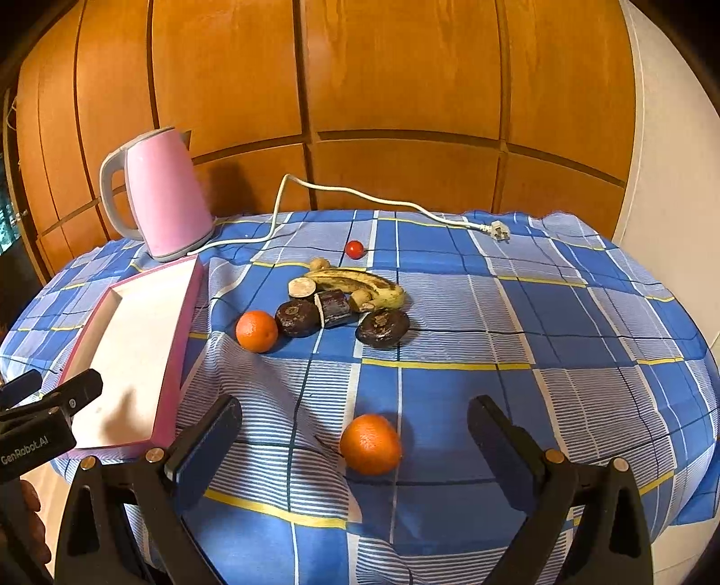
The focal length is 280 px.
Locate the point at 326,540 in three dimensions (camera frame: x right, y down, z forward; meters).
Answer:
(-0.015, 0.128, 0.117)

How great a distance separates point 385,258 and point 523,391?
25.0 cm

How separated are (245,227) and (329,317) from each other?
337mm

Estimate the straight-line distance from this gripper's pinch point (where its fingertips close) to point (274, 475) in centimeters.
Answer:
8.3

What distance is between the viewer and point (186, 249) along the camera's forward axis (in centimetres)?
42.6

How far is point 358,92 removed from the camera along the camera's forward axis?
38.7 cm

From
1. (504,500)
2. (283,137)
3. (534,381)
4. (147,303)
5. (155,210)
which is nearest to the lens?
(504,500)

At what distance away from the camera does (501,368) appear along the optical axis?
22.7cm

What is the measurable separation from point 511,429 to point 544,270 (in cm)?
38.1

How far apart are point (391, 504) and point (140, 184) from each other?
549 millimetres

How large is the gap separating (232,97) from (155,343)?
494 mm

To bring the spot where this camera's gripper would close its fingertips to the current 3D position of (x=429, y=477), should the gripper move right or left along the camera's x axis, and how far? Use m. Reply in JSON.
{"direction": "right", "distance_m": 0.049}

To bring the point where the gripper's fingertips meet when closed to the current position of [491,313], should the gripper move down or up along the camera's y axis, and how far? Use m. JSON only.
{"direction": "up", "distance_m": 0.037}

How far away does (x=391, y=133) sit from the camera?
44.3cm

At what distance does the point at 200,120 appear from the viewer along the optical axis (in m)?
0.426

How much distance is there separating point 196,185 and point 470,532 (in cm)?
59.1

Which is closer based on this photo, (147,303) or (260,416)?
(260,416)

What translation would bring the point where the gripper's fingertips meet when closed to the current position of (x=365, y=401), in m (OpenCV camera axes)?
(0.008, 0.033, 0.082)

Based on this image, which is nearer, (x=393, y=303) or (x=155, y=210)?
(x=393, y=303)

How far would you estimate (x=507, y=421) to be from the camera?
78 millimetres

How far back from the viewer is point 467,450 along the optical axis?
170 millimetres

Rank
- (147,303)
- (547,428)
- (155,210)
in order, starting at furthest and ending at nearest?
(155,210)
(147,303)
(547,428)

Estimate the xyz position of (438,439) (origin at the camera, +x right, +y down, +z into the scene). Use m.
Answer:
(0.061, 0.091, 0.180)

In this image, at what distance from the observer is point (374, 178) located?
503mm

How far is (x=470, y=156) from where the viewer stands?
44.3cm

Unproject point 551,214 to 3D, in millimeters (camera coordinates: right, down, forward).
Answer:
(445, -223, 478)

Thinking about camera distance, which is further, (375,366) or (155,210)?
(155,210)
